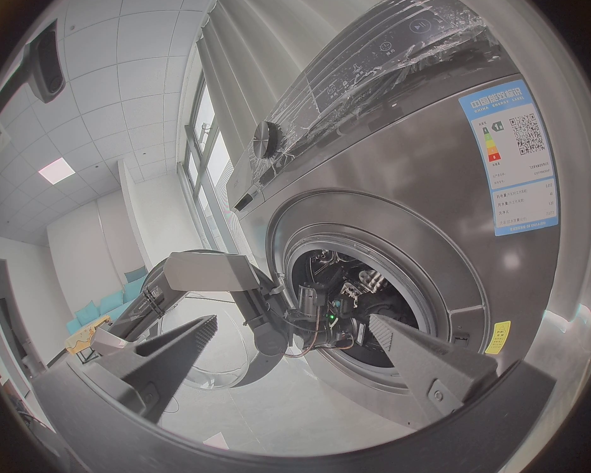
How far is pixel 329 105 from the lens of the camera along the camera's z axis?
0.444 ft

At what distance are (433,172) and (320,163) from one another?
119mm

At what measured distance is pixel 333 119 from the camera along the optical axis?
0.462 feet

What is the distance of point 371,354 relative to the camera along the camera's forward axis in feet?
0.98

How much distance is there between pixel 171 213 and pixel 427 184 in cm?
411.5

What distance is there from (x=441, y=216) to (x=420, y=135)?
2.71 inches

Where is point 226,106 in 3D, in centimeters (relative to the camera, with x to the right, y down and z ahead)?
(-48.6, -91.8, 90.8)

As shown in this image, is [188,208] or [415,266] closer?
[415,266]

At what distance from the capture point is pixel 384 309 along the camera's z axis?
1.176 feet

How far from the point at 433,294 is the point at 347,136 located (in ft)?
0.63

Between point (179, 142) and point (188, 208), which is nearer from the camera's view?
point (179, 142)

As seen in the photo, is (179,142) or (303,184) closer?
(303,184)

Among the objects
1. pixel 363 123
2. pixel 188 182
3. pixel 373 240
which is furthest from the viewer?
pixel 188 182

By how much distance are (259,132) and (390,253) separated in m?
0.25

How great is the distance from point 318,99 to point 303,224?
17.7 centimetres

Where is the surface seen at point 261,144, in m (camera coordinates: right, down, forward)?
(-0.052, -0.141, 0.228)

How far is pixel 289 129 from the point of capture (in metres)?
0.19

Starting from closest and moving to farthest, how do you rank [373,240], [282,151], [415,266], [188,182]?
1. [415,266]
2. [373,240]
3. [282,151]
4. [188,182]

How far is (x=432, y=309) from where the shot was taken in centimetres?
14.8

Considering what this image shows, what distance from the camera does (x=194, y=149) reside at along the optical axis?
86.26 inches

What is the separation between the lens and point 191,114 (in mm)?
1927

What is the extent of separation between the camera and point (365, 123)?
124mm

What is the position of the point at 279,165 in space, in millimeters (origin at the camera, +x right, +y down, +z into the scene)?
(-24, -106, 231)
